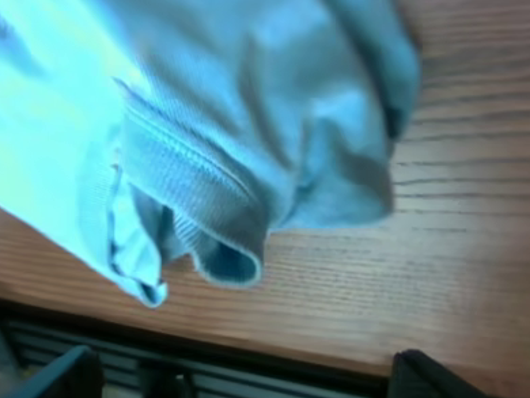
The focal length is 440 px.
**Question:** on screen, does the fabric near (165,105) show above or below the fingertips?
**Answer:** Above.

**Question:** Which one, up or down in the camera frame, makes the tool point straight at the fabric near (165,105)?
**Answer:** Up.

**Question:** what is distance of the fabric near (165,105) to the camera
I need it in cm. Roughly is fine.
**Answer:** About 14 centimeters.

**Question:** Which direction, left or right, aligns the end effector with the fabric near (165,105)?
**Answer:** Left.

